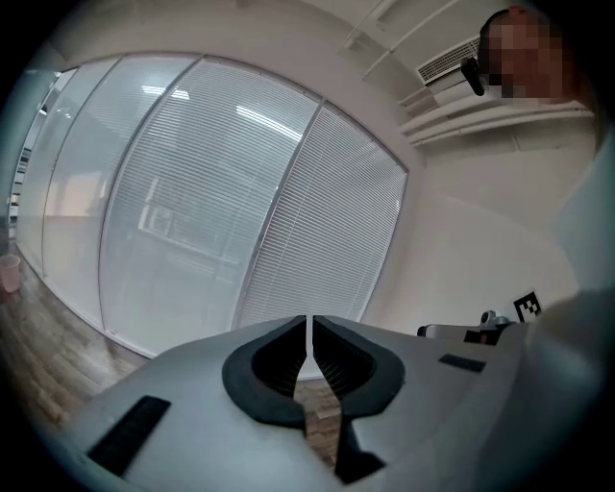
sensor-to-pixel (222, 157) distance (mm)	704
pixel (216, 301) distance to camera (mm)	788
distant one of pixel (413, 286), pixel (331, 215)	pixel (413, 286)
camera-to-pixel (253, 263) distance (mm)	851
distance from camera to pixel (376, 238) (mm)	1203
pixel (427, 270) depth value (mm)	1125
